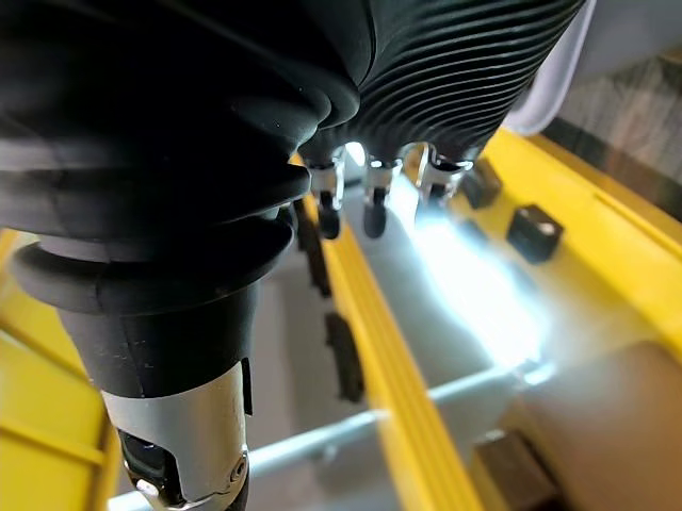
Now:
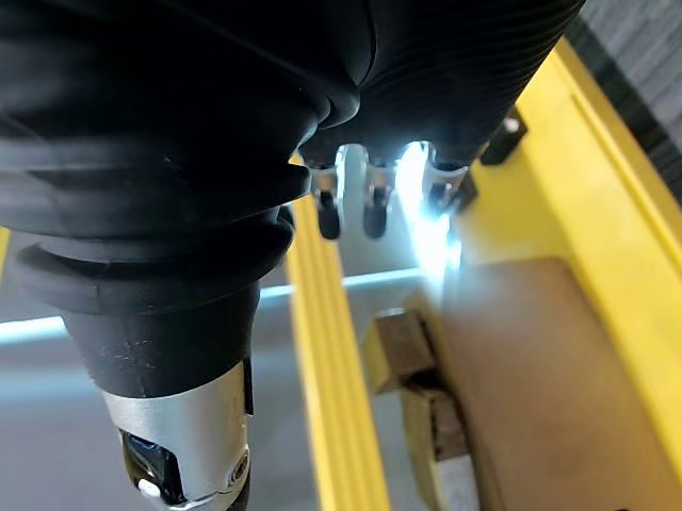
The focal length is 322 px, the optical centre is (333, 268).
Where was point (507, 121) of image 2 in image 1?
[541, 226]
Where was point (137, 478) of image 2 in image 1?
on the gripper
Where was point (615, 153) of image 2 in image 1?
[659, 233]
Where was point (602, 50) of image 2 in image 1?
[605, 145]
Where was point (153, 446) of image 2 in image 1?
on the gripper
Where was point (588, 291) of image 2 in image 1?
out of view
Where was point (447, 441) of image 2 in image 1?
out of view
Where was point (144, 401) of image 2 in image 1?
on the gripper
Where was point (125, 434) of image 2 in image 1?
on the gripper
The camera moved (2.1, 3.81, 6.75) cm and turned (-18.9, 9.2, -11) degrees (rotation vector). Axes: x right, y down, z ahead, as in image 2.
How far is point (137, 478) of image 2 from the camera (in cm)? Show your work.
Same point in image 1: it moves with the camera, so can't triangulate
Estimated depth ≈ 8.5 cm
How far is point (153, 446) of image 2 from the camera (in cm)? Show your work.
Same point in image 1: it moves with the camera, so can't triangulate
Estimated depth ≈ 7.7 cm
